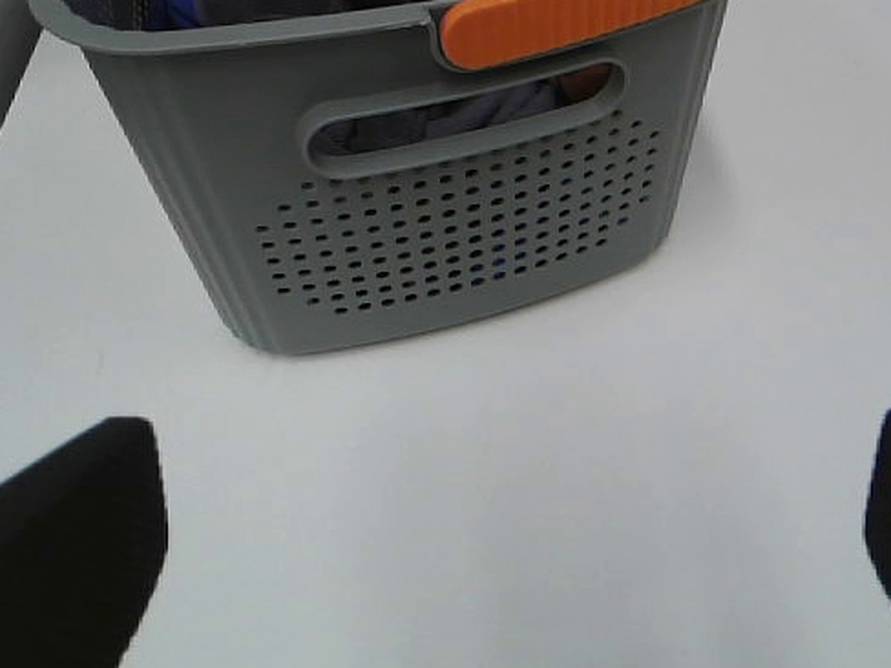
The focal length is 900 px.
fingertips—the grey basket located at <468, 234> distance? Around 0.259 m to the grey basket located at <468, 234>.
